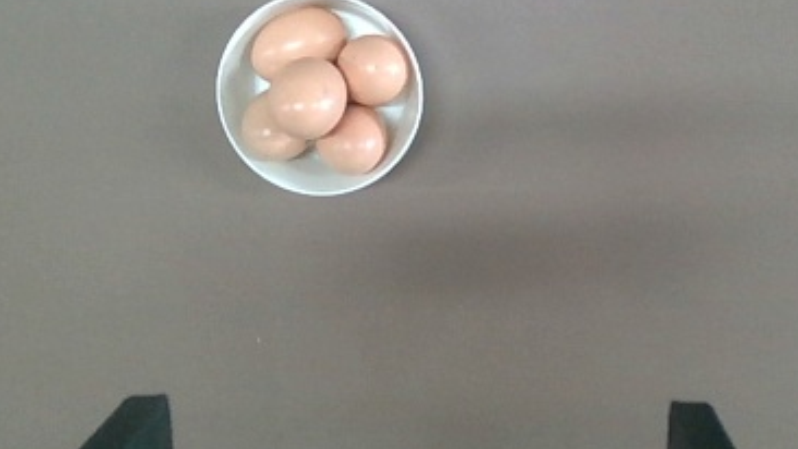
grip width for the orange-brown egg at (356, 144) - 3.9 centimetres
